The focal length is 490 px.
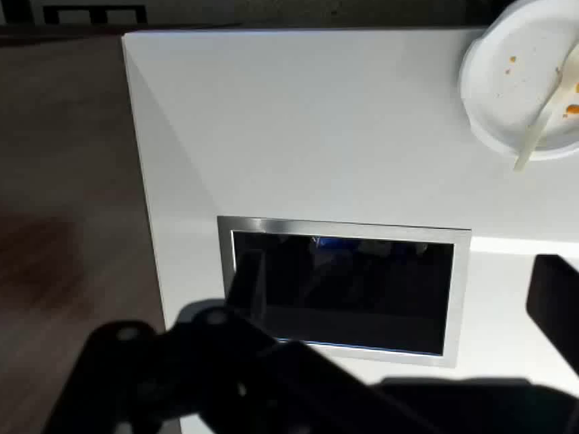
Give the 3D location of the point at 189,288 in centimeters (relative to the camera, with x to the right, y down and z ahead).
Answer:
(-12.8, 9.3, 63.8)

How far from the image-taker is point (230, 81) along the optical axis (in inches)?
20.43

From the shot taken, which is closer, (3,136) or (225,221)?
(3,136)

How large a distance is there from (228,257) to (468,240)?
28.1 cm

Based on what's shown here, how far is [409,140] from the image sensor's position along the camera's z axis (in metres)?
0.51

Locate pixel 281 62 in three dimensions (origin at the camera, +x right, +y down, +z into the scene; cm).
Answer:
(-0.8, -15.7, 50.0)

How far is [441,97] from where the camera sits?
18.92 inches

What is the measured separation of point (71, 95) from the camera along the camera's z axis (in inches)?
17.36

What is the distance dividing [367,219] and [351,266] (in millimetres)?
72

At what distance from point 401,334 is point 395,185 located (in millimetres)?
198

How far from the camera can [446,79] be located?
1.553 feet

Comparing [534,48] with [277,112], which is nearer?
[534,48]

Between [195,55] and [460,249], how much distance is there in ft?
1.16

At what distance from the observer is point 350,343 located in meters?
0.62

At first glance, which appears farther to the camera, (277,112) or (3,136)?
(277,112)

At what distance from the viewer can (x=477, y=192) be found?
1.672 ft

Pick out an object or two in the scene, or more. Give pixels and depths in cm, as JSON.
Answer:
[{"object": "fork", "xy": [561, 91], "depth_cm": 45.5}]

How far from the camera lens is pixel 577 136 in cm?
46.1
